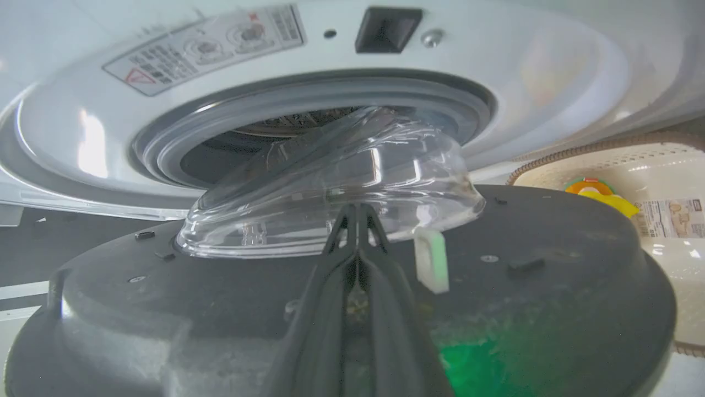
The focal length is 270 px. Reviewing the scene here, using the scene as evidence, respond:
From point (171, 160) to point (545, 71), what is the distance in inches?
8.90

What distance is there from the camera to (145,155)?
0.166 meters

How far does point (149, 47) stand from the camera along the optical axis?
0.276 ft

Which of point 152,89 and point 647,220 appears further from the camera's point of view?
point 647,220

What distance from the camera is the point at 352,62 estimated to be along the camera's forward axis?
4.56 inches

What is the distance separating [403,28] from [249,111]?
0.080 m

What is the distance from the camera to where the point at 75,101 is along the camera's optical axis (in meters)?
0.104

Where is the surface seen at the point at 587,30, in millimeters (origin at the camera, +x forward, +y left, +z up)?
(103, -94, 65)

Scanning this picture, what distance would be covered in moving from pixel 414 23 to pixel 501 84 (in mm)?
85

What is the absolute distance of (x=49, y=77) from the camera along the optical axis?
0.282 feet

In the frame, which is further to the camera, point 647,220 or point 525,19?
point 647,220

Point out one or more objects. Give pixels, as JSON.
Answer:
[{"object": "white latch hook", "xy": [432, 262]}, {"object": "glass bowl", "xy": [330, 188]}]

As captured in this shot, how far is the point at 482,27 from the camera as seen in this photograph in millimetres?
102

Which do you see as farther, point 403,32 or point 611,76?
point 611,76

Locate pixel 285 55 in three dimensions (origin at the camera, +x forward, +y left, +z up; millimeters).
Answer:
(103, 25, 53)

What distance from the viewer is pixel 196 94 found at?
11.8 cm

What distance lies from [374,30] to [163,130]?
0.397 ft

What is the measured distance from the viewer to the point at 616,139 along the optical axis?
0.298 m
